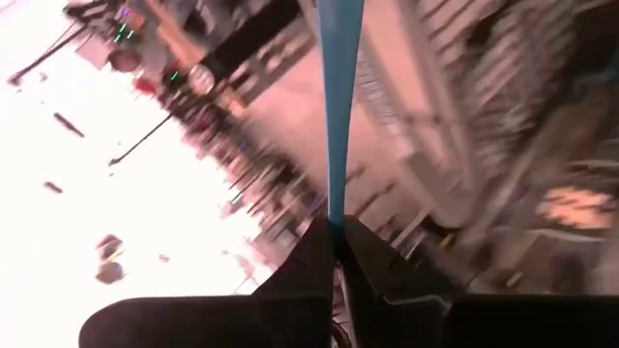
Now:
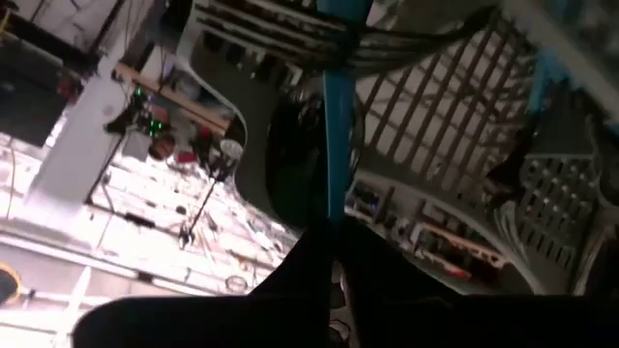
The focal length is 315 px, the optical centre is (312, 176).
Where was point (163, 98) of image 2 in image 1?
[145, 5]
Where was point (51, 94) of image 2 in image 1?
out of view
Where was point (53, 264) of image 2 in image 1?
out of view
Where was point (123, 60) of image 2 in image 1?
out of view
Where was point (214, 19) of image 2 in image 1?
out of view
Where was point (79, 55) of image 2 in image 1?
out of view
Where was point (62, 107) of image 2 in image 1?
out of view
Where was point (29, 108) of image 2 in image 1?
out of view
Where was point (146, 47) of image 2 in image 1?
out of view
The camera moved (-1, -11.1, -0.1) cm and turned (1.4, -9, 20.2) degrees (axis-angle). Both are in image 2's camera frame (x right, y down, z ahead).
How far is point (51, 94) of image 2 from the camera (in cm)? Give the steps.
In image 1: out of view, so can't triangulate
Depth by eye ~ 191.7 cm
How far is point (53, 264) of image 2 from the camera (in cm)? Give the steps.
In image 1: out of view, so can't triangulate
Depth by eye ~ 266.2 cm
